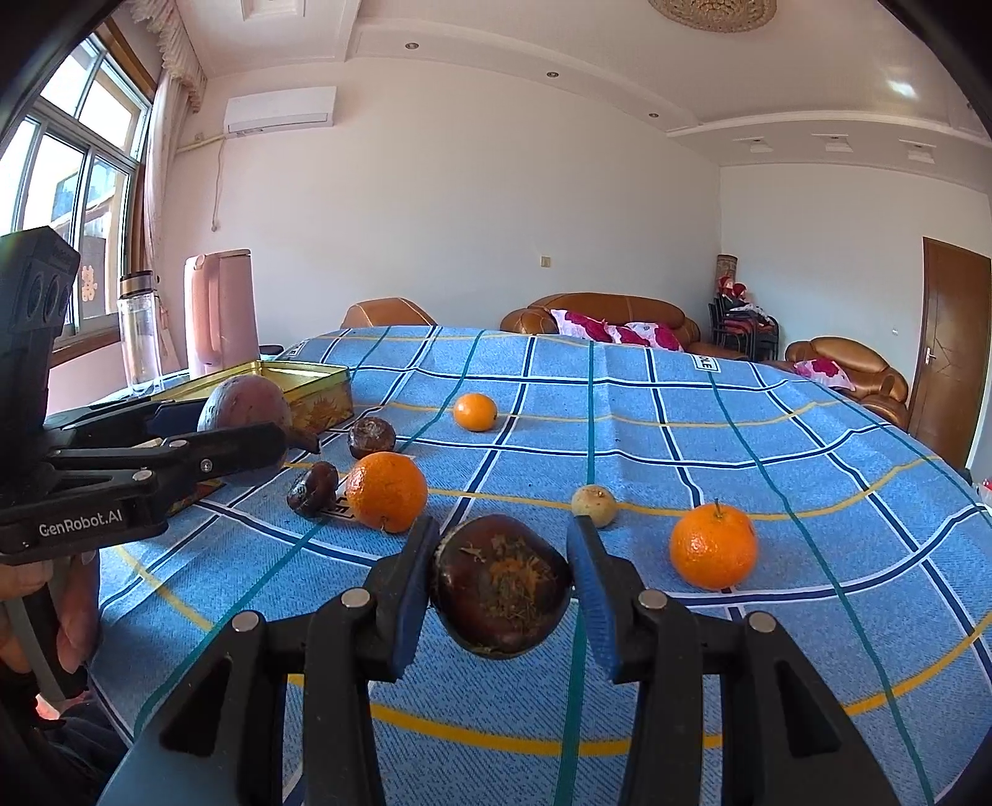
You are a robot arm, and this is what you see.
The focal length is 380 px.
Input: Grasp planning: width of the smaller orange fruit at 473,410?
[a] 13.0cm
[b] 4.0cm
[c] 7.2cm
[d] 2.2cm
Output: [b] 4.0cm
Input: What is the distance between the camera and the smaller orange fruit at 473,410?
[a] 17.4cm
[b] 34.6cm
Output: [b] 34.6cm
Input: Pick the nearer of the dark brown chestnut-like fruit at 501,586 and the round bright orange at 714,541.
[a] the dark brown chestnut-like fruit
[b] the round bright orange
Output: [a] the dark brown chestnut-like fruit
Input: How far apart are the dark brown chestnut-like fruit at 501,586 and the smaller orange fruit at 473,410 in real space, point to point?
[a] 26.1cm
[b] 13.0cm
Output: [a] 26.1cm
